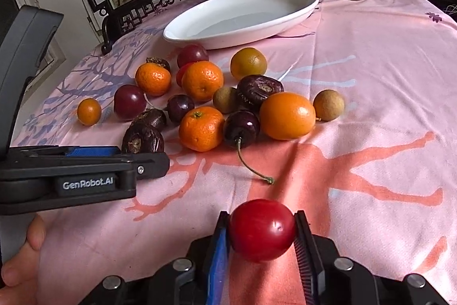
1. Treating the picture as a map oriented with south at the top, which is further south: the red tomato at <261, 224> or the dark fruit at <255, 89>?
the dark fruit
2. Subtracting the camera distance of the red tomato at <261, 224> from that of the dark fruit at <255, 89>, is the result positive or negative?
positive
